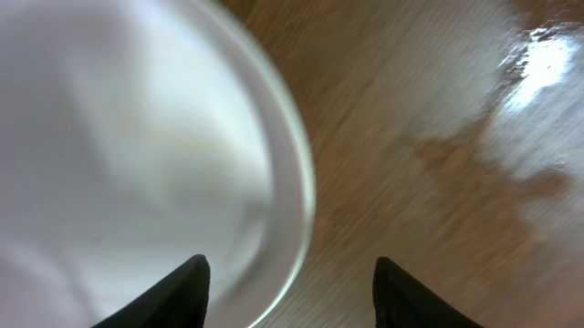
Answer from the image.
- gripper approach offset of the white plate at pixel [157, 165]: 5.2 cm
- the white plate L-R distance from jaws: left: 6.1 cm
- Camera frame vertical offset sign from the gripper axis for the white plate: up
